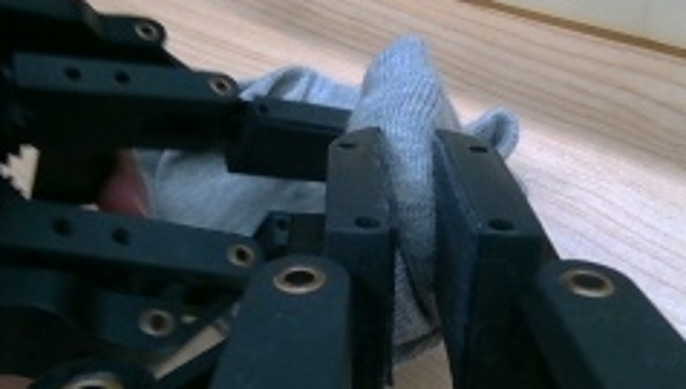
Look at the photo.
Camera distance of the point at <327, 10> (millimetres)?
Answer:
It's roughly 247 mm from the lens.
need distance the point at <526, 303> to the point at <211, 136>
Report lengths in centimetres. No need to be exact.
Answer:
About 10 cm apart.
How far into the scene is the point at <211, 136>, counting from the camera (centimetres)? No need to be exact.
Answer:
It's 15 cm away.
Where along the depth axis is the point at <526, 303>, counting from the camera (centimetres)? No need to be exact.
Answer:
That's 7 cm.
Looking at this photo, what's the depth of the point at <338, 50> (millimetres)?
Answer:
The depth is 230 mm.
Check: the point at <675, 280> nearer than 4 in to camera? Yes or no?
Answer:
No
